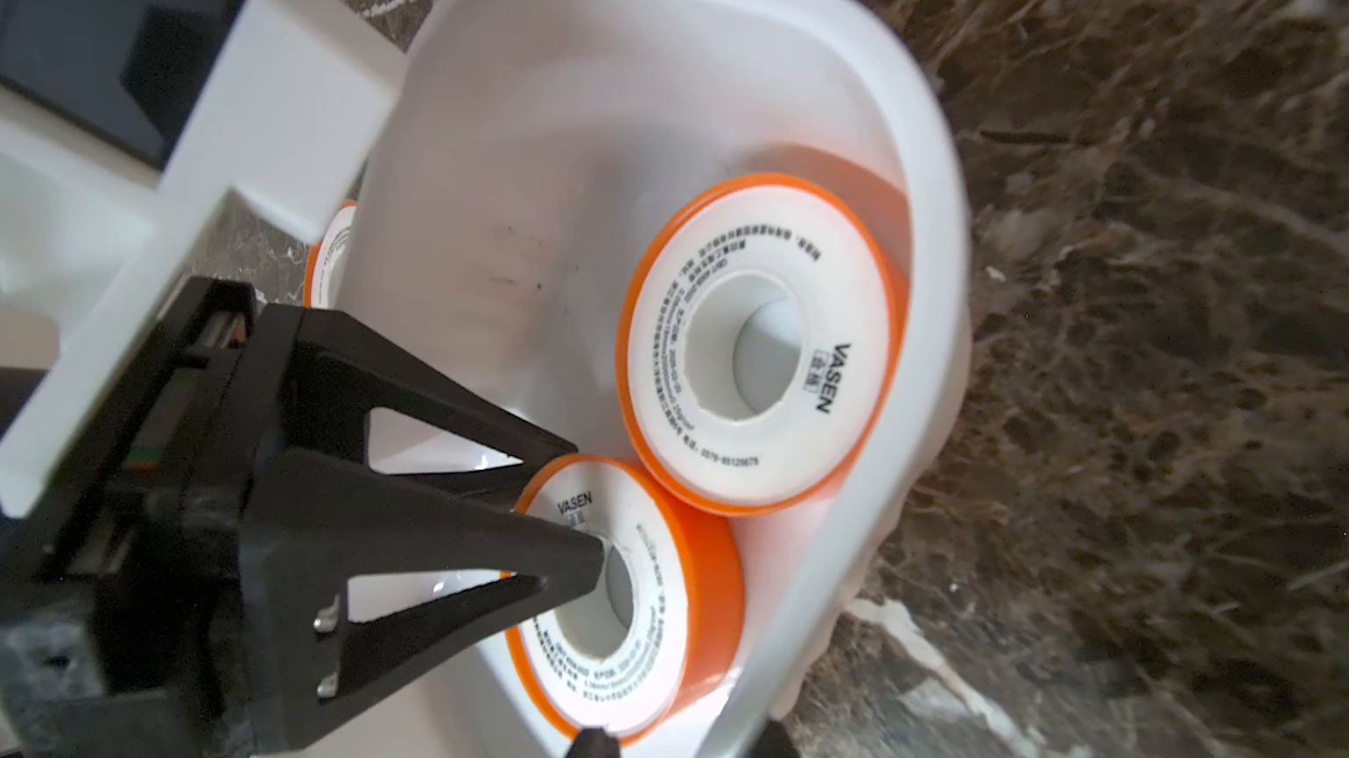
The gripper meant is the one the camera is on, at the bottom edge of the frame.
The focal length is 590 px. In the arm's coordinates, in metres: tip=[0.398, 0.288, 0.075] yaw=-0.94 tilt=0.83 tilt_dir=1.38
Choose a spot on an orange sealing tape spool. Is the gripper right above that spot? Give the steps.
Orange sealing tape spool: pixel (759, 340)
Spot straight below the gripper: (832, 665)
Offset right in the picture ≈ -0.012 m
Offset up in the picture ≈ 0.074 m
Picture right, in the arm's axes = (cos(yaw), sin(yaw)) = (cos(-0.94), sin(-0.94)) = (0.590, -0.808)
Picture up, in the arm's axes = (-sin(yaw), cos(yaw)) = (0.808, 0.590)
Move = offset right · picture right + offset up · picture up = -0.012 · (0.590, -0.808) + 0.074 · (0.808, 0.590) = (0.053, 0.053) m
New position = tip + move = (0.398, 0.288) + (0.053, 0.053) = (0.451, 0.341) m
Distance to move = √(0.053² + 0.053²) = 0.075 m
Lined up (within 0.02 m)? 0.075 ≥ 0.02, so no
